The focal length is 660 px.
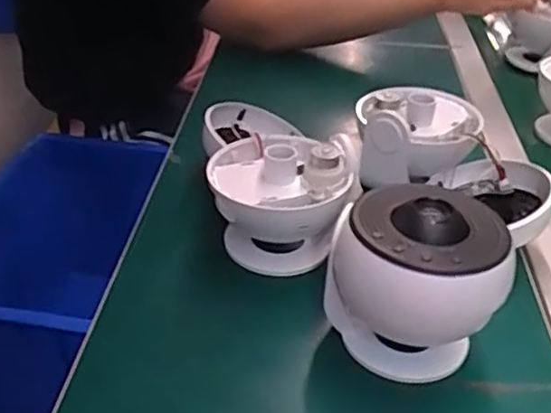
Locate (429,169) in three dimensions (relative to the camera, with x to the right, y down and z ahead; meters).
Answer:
(0.144, -0.035, 0.618)

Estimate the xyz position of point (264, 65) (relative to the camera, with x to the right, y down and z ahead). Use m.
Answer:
(-0.015, -0.187, 0.874)

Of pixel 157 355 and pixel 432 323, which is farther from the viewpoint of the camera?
pixel 157 355

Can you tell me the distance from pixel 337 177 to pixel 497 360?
0.590 feet

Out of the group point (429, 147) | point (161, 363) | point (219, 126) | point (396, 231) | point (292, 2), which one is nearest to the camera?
point (396, 231)

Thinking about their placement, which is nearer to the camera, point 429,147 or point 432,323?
point 432,323

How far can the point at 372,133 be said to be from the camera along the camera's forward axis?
592 mm

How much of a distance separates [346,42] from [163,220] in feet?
1.498

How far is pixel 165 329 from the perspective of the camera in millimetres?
497

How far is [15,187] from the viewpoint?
0.927 m

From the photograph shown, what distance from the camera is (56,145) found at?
3.254ft

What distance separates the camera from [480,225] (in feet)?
1.419

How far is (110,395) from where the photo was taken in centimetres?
44.6

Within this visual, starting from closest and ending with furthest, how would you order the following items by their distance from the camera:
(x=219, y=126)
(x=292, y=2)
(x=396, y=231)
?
(x=396, y=231) → (x=219, y=126) → (x=292, y=2)

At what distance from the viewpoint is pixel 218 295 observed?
1.748ft

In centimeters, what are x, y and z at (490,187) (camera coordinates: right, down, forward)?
(19.9, -1.7, 61.0)

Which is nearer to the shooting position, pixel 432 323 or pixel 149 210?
pixel 432 323

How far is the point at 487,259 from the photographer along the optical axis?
0.406m

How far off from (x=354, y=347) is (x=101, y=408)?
18.2 centimetres

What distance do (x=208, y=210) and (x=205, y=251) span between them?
0.055 m

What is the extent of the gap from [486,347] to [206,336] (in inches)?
8.22

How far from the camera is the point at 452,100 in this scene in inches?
24.90

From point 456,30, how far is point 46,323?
2.296 feet
